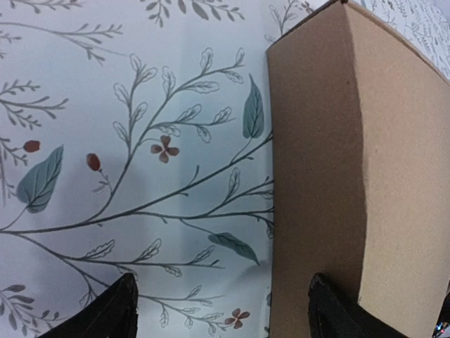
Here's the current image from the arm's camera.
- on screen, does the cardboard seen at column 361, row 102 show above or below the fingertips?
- Above.
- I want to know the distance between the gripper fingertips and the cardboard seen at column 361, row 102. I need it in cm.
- 9 cm.
